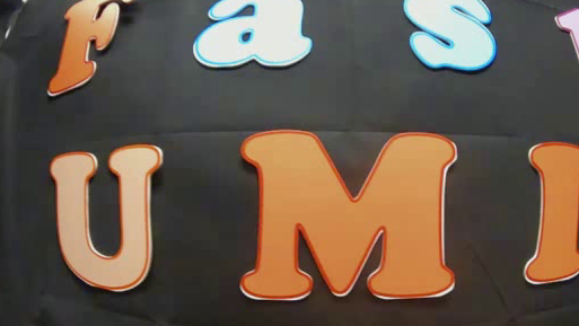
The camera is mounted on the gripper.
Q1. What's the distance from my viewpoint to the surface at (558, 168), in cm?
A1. Close to 57 centimetres.

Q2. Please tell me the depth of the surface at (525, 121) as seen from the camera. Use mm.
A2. About 589 millimetres.

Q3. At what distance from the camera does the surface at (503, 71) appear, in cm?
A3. Its depth is about 61 centimetres.

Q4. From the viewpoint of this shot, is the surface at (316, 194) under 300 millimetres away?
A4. no

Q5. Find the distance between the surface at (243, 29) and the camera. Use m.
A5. Somewhere near 0.68 metres.

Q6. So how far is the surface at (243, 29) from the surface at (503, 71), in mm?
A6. Approximately 527 millimetres.

